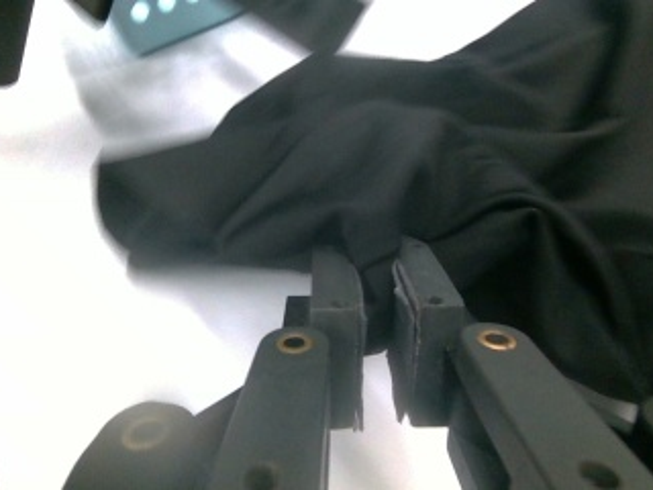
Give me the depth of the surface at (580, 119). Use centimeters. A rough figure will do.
18 centimeters
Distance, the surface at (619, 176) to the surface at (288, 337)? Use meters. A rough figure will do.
0.15 meters
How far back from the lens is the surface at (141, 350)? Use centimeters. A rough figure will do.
16 centimeters
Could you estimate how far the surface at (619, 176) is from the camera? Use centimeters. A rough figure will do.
16 centimeters
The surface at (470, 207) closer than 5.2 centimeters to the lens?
no
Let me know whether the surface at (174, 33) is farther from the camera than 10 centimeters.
yes
